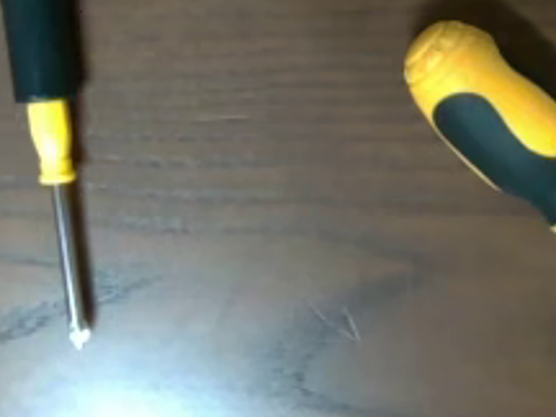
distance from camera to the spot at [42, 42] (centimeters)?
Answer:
23.3
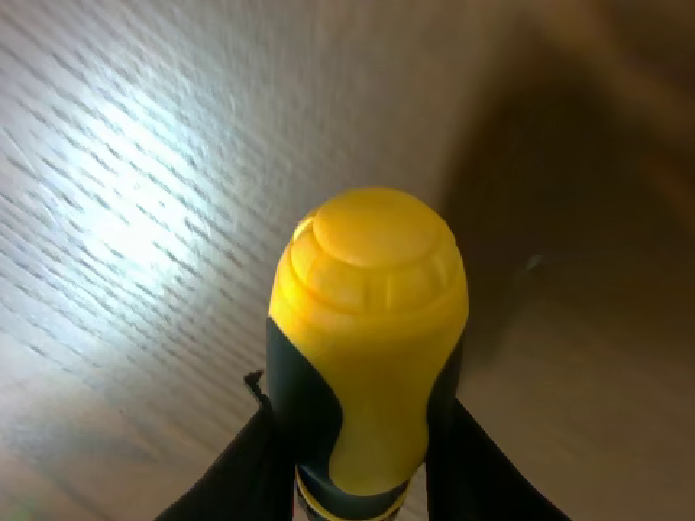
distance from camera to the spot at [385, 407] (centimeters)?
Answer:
7.0
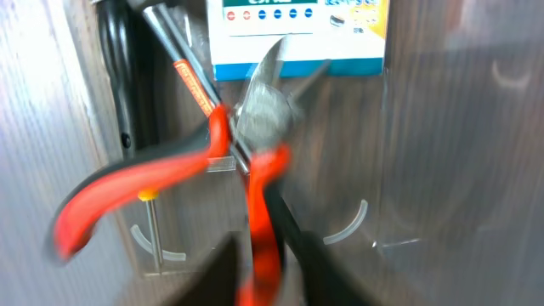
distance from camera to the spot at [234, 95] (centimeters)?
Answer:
14.6
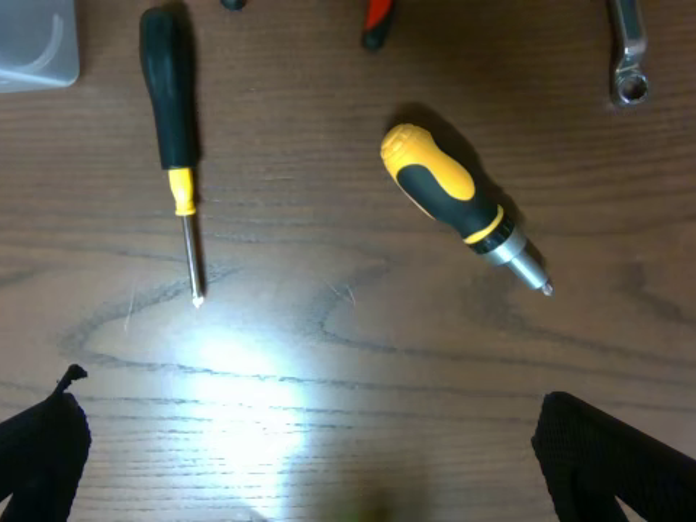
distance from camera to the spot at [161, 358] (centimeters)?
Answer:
26.2
